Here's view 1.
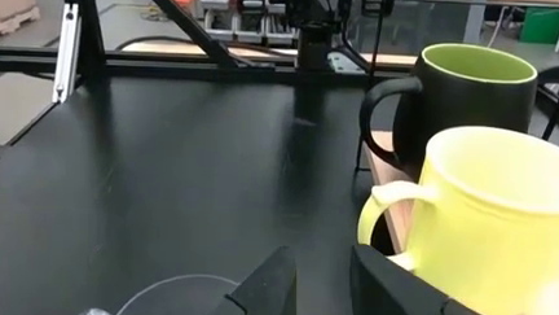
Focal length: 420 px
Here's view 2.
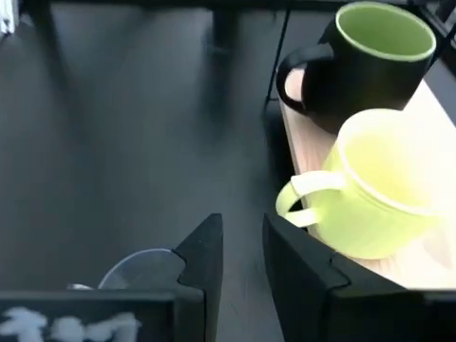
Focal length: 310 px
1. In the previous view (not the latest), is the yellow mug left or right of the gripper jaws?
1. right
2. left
1
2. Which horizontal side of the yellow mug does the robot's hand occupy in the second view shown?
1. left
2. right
1
